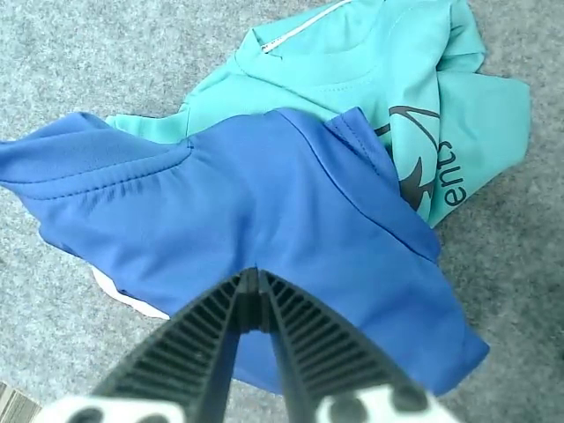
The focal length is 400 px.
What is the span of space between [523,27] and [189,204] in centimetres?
24.9

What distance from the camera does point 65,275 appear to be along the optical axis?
29.1 centimetres

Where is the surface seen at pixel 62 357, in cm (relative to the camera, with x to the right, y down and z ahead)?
(-15.9, 10.5, 29.0)

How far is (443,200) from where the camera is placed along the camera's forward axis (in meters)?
0.251

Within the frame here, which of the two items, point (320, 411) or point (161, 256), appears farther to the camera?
point (161, 256)

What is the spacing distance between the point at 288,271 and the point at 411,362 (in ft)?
0.248

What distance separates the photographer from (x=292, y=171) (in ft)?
0.666

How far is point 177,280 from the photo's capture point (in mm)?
170

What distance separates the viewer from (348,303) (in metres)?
0.183

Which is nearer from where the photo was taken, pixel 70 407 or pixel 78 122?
pixel 70 407

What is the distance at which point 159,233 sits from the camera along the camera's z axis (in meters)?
0.169

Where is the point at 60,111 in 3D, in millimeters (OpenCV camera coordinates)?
(-162, -75, 293)

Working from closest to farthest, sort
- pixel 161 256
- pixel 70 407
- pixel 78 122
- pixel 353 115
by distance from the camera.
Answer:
pixel 70 407
pixel 161 256
pixel 78 122
pixel 353 115

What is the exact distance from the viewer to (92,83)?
0.291m

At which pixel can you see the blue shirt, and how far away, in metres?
(292,203), 0.198 metres

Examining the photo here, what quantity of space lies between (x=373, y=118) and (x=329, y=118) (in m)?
0.028

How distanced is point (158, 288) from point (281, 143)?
95 mm

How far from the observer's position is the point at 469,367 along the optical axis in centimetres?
20.4
